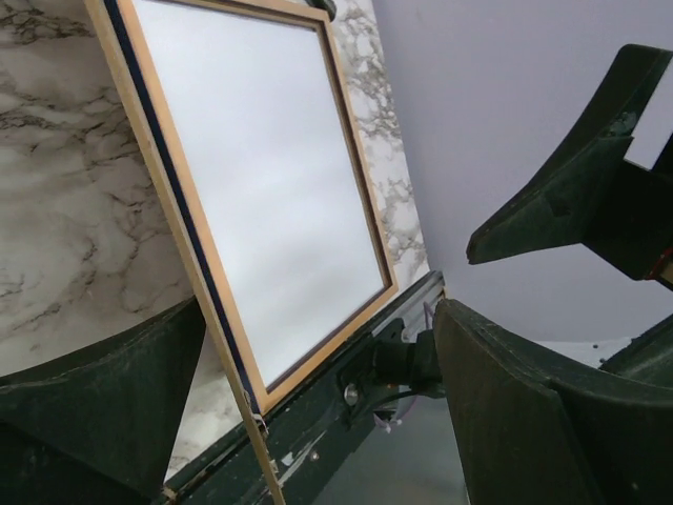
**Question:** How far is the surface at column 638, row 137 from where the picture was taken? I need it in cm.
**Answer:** 61 cm

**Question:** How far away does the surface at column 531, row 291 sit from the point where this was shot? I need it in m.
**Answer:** 0.78 m

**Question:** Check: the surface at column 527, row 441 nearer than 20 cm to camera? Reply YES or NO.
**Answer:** YES

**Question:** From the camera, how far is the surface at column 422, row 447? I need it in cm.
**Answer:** 73 cm

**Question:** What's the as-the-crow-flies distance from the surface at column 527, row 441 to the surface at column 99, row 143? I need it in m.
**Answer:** 0.37 m

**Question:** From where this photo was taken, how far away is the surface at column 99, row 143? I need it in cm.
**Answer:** 33 cm

